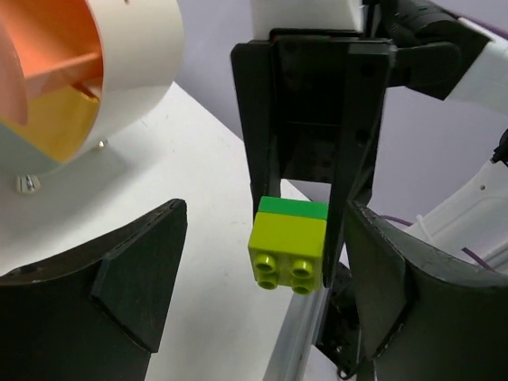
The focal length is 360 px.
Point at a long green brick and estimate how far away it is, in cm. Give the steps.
Position in the image: (276, 205)
Edges: (259, 203), (327, 211)
Apparent size = sqrt((327 - 259)**2 + (211 - 203)**2) = 68 px
Real size ~ 3.2 cm
Distance = focal length * real size / apparent size = 360 * 3.2 / 68 = 16.9 cm
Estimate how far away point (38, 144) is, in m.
0.327
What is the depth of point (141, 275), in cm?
10.1
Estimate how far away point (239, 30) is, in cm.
75.7
